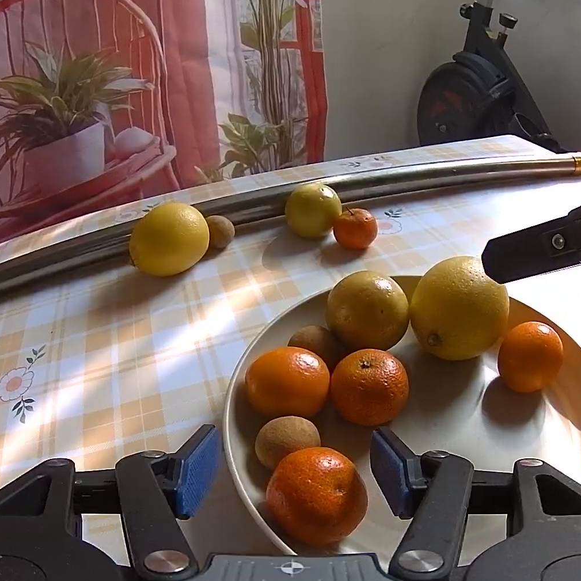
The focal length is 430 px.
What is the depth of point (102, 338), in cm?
27.5
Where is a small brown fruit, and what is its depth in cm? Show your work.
Position in the image: (283, 435)
Endpoints: (256, 452), (313, 423)
Size in the image = √((313 - 256)² + (452 - 423)²) = 64 px
True size ≈ 2.8 cm
Depth = focal length · true size / size in the image = 430 · 2.8 / 64 = 18.8 cm
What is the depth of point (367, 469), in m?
0.186
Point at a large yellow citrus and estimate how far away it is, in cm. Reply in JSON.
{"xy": [168, 243], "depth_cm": 29.8}
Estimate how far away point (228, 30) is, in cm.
68.5
